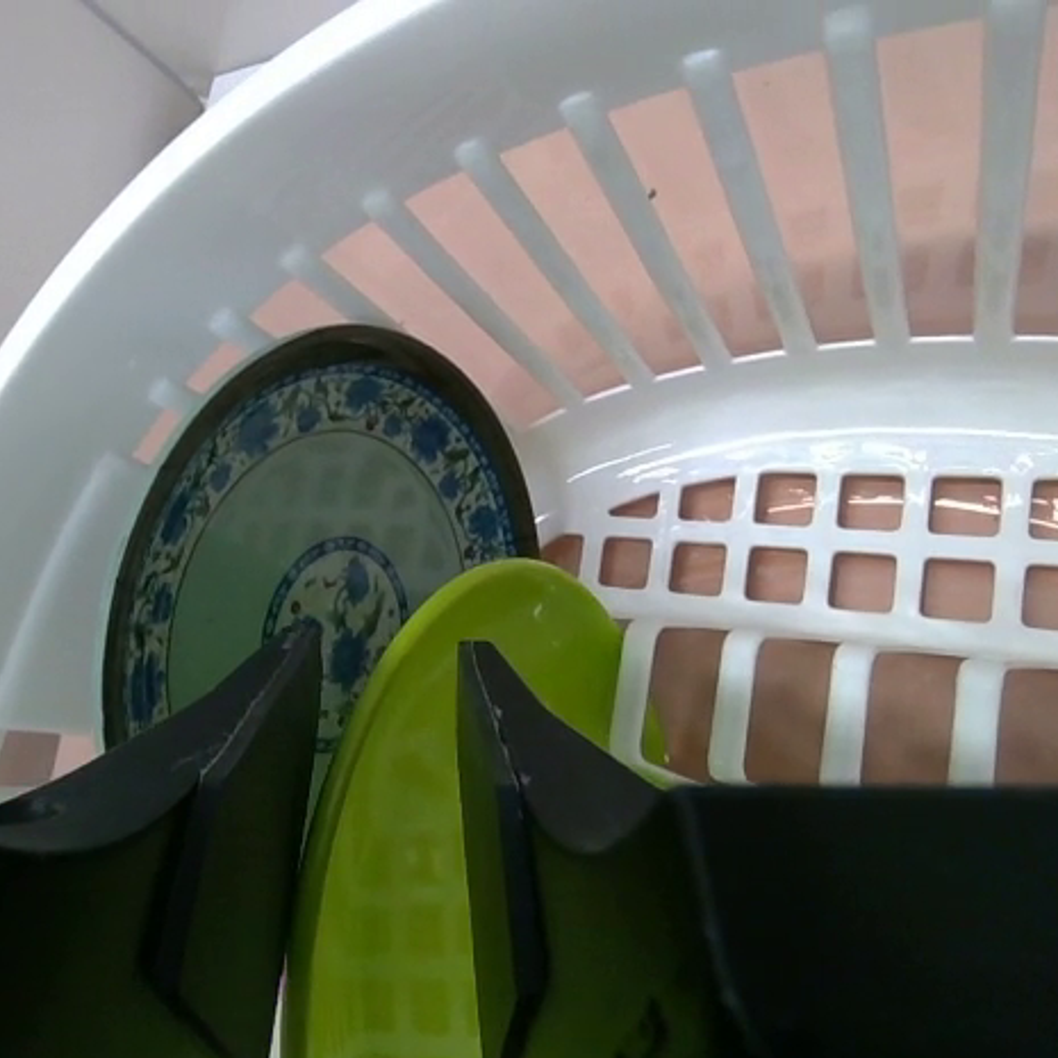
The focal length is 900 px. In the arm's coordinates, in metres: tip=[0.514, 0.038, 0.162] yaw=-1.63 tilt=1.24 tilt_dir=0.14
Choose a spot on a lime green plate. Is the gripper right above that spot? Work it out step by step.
Lime green plate: at (381, 968)
Where the gripper would land: (402, 660)
Gap right in the image ≈ -0.005 m
Gap up in the image ≈ -0.049 m
Image right, in the arm's axes = (cos(yaw), sin(yaw)) = (cos(-1.63), sin(-1.63)) = (-0.059, -0.998)
Image up, in the arm's axes = (-sin(yaw), cos(yaw)) = (0.998, -0.059)
Move = gap right × image right + gap up × image up = -0.005 × (-0.059, -0.998) + (-0.049) × (0.998, -0.059) = (-0.049, 0.008) m
Goal = tip + move = (0.514, 0.038) + (-0.049, 0.008) = (0.465, 0.046) m
Length of the move = √((-0.049)² + 0.008²) = 0.050 m
Lined up (within 0.02 m)? 0.050 ≥ 0.02, so no
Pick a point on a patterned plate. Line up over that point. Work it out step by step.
Patterned plate: at (344, 476)
Where the gripper would land: (402, 660)
Gap right in the image ≈ -0.040 m
Gap up in the image ≈ 0.056 m
Image right, in the arm's axes = (cos(yaw), sin(yaw)) = (cos(-1.63), sin(-1.63)) = (-0.059, -0.998)
Image up, in the arm's axes = (-sin(yaw), cos(yaw)) = (0.998, -0.059)
Move = gap right × image right + gap up × image up = -0.040 × (-0.059, -0.998) + 0.056 × (0.998, -0.059) = (0.058, 0.037) m
Goal = tip + move = (0.514, 0.038) + (0.058, 0.037) = (0.572, 0.075) m
Length of the move = √(0.058² + 0.037²) = 0.069 m
Lined up before the move (within 0.02 m)? 0.069 ≥ 0.02, so no
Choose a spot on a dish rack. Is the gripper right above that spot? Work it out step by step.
Dish rack: at (786, 271)
Where the gripper would land: (402, 660)
Gap right in the image ≈ 0.064 m
Gap up in the image ≈ 0.092 m
Image right, in the arm's axes = (cos(yaw), sin(yaw)) = (cos(-1.63), sin(-1.63)) = (-0.059, -0.998)
Image up, in the arm's axes = (-sin(yaw), cos(yaw)) = (0.998, -0.059)
Move = gap right × image right + gap up × image up = 0.064 × (-0.059, -0.998) + 0.092 × (0.998, -0.059) = (0.088, -0.069) m
Goal = tip + move = (0.514, 0.038) + (0.088, -0.069) = (0.602, -0.031) m
Length of the move = √(0.088² + (-0.069)²) = 0.112 m
Lined up (within 0.02 m)? 0.112 ≥ 0.02, so no
